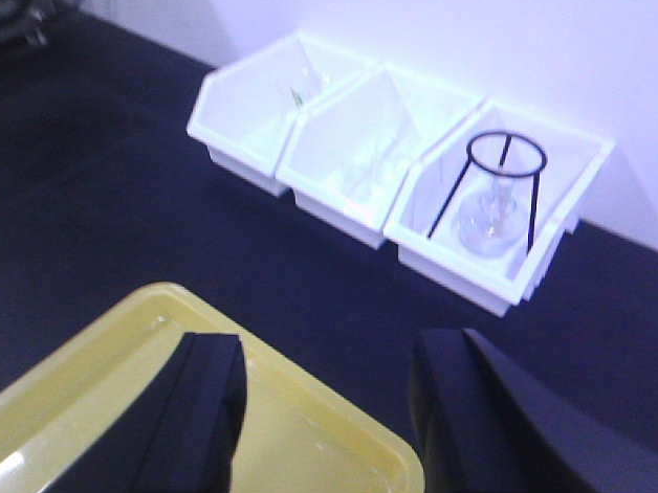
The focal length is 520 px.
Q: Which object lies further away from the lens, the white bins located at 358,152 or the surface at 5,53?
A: surface at 5,53
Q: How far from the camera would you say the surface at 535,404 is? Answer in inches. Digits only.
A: 3.3
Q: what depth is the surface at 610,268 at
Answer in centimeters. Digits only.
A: 61.0
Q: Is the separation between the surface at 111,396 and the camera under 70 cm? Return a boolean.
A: true
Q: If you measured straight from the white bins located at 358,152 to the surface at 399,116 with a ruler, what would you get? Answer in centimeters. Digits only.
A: 7.8
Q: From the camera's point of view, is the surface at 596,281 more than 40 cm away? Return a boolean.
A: true
